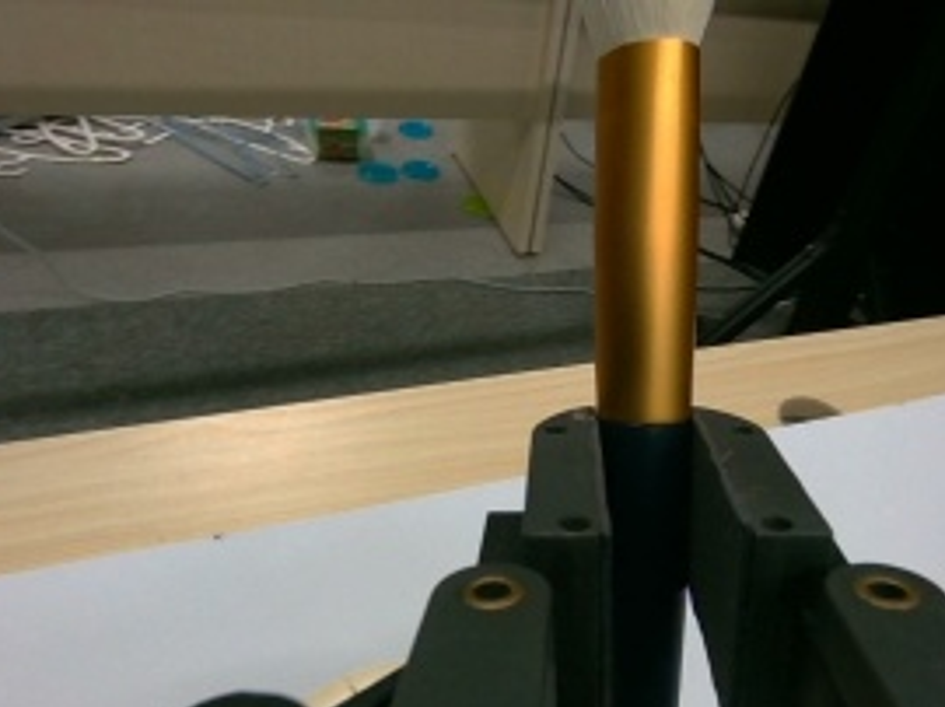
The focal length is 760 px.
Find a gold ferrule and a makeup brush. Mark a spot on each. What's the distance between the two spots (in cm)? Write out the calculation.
Gold ferrule: at (649, 68), depth ≈ 8.4 cm
Makeup brush: at (659, 236), depth ≈ 8.5 cm
Difference across the image ≈ 1.8 cm
Depth difference = 8.5 - 8.4 = 0.1 cm
Distance = sqrt(difference across the image^2 + depth difference^2) = sqrt(1.8^2 + 0.1^2) = 1.8 cm
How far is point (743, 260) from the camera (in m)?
1.615
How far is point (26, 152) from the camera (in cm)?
176.6
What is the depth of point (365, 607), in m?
0.314
